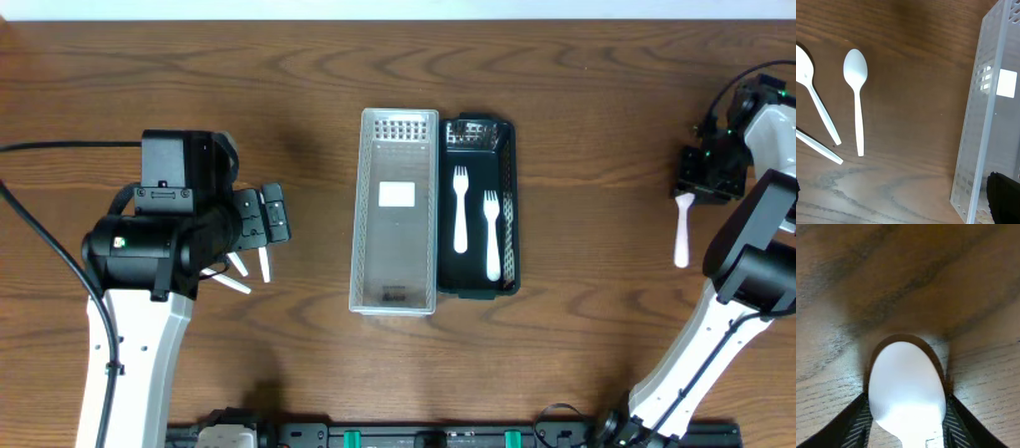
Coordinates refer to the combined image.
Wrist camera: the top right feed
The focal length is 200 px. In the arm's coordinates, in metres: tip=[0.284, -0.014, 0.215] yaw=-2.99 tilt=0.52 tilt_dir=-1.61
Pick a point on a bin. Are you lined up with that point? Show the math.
Bin: at (1013, 118)
Where the gripper would land: (873, 141)
Error right in the image ~ 0.237 m
Error up in the image ~ 0.040 m
Image right, in the arm's axes = (cos(yaw), sin(yaw)) = (cos(-2.99), sin(-2.99)) = (-0.989, -0.151)
Image up, in the arm's axes = (-sin(yaw), cos(yaw)) = (0.151, -0.989)
Move = error right * image right + error up * image up = 0.237 * (-0.989, -0.151) + 0.040 * (0.151, -0.989) = (-0.228, -0.075) m
New position = tip + move = (0.284, -0.014) + (-0.228, -0.075) = (0.056, -0.089) m
Length of the move = sqrt((-0.228)**2 + (-0.075)**2) = 0.240 m
Lined up (within 0.02 m)? 0.240 >= 0.02, so no
